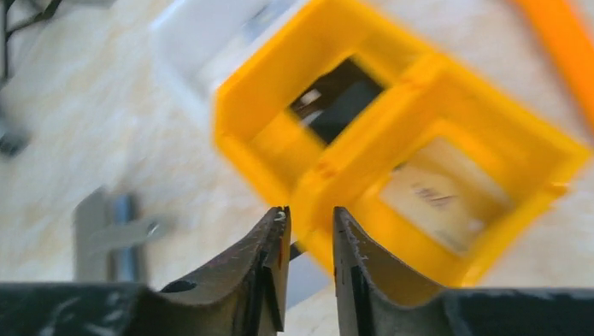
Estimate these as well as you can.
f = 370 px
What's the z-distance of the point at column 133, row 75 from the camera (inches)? 18.5 inches
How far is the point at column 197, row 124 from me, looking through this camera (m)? 0.415 metres
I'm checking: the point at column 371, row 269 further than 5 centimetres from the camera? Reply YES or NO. YES
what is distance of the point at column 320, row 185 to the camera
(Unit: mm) 260 millimetres
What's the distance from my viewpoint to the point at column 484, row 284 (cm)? 27.8 centimetres
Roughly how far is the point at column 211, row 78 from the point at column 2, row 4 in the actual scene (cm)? 32.4 centimetres
